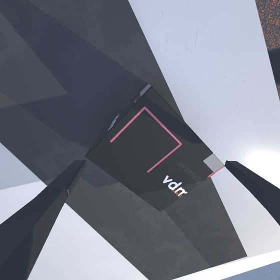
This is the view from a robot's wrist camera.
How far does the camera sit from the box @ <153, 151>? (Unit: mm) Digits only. 121
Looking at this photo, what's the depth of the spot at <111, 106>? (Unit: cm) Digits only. 16.8
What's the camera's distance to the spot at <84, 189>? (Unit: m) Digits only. 0.217
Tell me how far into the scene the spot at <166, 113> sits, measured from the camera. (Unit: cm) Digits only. 10.8
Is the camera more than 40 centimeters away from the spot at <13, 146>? No.
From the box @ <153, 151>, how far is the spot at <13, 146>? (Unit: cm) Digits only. 18.9
